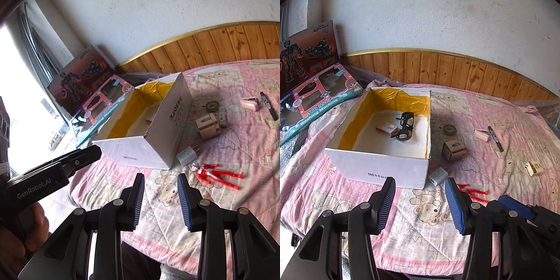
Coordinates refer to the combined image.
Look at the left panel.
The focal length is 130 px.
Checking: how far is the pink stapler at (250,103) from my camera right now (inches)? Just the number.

11.7

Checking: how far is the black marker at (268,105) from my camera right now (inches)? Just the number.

10.6

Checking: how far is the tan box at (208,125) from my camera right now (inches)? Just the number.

11.8

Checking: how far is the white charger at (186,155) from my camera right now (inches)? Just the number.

12.0

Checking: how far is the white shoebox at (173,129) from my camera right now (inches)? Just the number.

13.3

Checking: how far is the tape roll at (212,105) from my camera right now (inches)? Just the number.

15.8

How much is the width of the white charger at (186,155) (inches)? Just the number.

1.3

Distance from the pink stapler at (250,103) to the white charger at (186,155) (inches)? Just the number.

9.4

